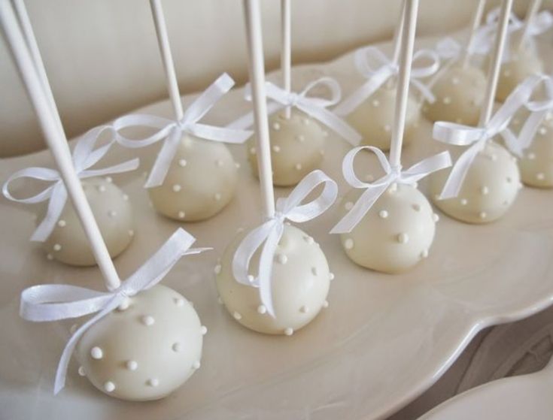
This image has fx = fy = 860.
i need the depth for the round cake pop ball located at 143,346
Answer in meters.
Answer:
I'd say 0.244 meters.
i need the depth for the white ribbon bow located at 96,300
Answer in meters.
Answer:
I'd say 0.243 meters.
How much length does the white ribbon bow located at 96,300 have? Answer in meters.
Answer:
Estimated 0.053 meters.
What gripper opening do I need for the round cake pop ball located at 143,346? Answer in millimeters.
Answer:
Something like 36 millimeters.
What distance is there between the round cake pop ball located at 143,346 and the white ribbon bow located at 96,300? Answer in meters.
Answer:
I'd say 0.019 meters.
